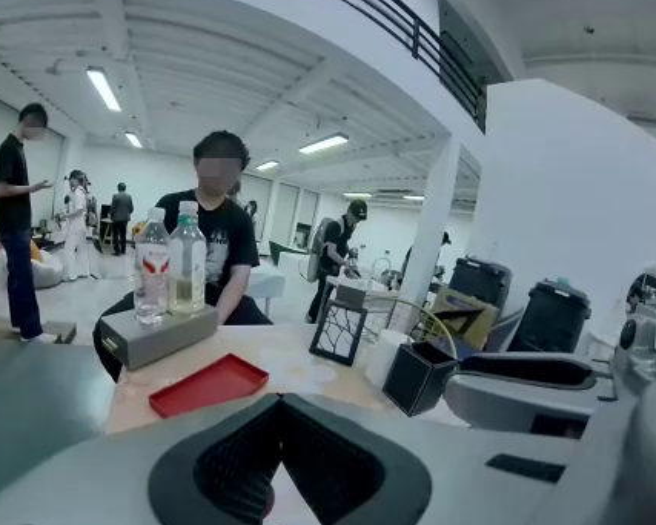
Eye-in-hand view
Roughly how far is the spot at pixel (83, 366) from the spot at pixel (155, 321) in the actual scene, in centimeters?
About 123.8cm.

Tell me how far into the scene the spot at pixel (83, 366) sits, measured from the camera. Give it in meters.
That's 0.791m.

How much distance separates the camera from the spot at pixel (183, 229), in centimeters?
It's about 41.5cm away.

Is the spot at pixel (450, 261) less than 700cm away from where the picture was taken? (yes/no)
Yes

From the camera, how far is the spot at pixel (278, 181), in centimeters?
I'd estimate 512.4cm.

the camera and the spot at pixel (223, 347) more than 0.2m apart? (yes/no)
Yes

